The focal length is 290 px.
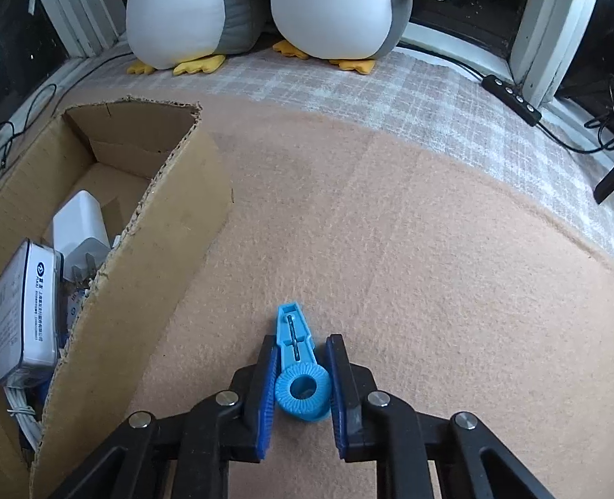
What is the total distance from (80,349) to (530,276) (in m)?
0.217

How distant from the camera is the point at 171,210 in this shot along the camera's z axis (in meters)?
0.099

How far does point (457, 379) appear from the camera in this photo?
113mm

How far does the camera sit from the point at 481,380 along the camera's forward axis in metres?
0.111

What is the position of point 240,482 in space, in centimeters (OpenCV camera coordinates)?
(-3.0, 10.7, 9.8)

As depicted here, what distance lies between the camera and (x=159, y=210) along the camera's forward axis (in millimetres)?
92

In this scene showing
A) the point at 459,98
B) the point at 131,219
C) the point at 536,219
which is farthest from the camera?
the point at 459,98

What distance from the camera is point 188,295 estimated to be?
13.8 cm

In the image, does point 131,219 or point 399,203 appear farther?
point 399,203

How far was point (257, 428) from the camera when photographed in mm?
66

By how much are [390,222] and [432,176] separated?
47mm

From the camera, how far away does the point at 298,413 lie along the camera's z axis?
88 mm

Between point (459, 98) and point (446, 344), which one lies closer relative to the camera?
point (446, 344)

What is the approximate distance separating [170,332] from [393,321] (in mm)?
111

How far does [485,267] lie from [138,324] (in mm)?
173

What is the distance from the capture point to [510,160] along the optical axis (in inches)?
6.88

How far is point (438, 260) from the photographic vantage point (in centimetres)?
14.0

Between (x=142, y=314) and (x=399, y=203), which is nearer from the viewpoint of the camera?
(x=142, y=314)

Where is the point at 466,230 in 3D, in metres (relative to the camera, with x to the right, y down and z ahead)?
(0.092, -0.012, 0.147)

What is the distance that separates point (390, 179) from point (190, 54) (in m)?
0.246

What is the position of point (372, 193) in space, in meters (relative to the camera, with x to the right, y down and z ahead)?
(0.037, -0.032, 0.160)

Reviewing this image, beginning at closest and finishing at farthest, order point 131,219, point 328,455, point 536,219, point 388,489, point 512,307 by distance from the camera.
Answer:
point 388,489 → point 131,219 → point 328,455 → point 512,307 → point 536,219

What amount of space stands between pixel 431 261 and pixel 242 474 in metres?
0.141
